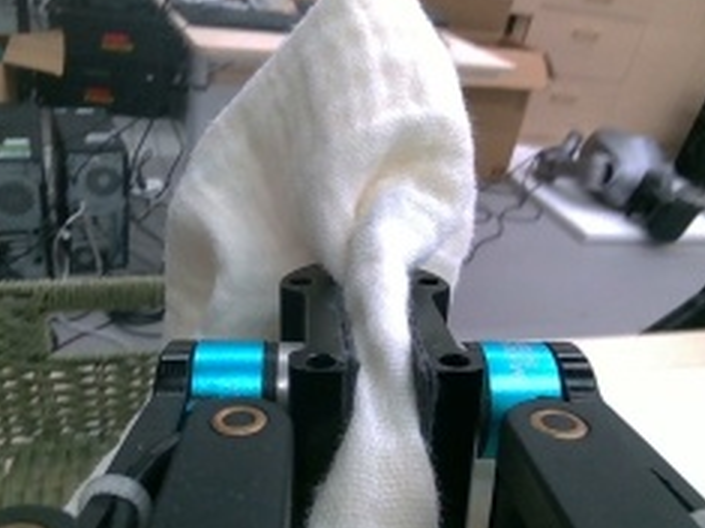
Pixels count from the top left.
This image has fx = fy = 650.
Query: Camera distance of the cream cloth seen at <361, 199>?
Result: 12 cm
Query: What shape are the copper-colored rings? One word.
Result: Round
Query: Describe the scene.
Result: A black robotic gripper with bright blue parts is pinching a cream-colored cloth in the middle of the view. A green woven basket is at the lower left, and a light-colored surface is at the right. The blurry background shows a cluttered room with computer equipment, cables, cardboard and drawers.
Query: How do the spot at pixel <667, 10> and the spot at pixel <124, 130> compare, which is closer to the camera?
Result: the spot at pixel <124, 130>
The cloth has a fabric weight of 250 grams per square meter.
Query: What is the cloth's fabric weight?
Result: The cloth's fabric weight is 250 grams per square meter.
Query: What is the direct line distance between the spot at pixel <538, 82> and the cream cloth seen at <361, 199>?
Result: 258 cm
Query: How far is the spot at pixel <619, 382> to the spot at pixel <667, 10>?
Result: 300 cm
